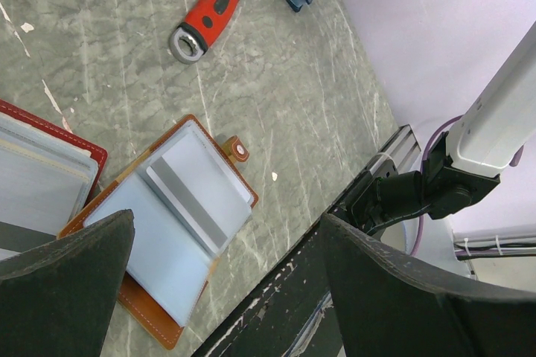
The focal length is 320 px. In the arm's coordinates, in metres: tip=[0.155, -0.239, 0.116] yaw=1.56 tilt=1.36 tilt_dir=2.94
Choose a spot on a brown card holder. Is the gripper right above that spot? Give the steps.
Brown card holder: pixel (138, 301)
Going straight down, the gripper lands at: (142, 244)
Error right in the image ~ 0.002 m
Error up in the image ~ -0.034 m
Image right, in the arm's axes = (cos(yaw), sin(yaw)) = (cos(1.56), sin(1.56)) = (0.011, 1.000)
Image up, in the arm's axes = (-sin(yaw), cos(yaw)) = (-1.000, 0.011)
Move = error right * image right + error up * image up = 0.002 * (0.011, 1.000) + (-0.034) * (-1.000, 0.011) = (0.034, 0.002) m
New position = tip + move = (0.155, -0.239) + (0.034, 0.002) = (0.189, -0.237) m
Distance to move = sqrt(0.034**2 + 0.002**2) = 0.034 m
Lined up (within 0.02 m)? 0.034 >= 0.02, so no
